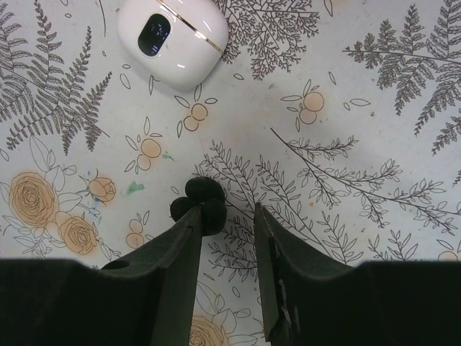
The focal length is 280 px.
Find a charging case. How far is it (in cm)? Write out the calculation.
Pixel: (176, 37)
Opposite edges: (122, 45), (225, 45)
Size in the image = 225 - 122 = 103 px
Physical size ≈ 5.1 cm
Depth = focal length * physical size / size in the image = 280 * 5.1 / 103 = 13.9 cm
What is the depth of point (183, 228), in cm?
10.8
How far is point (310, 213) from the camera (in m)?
0.15
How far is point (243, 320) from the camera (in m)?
0.17
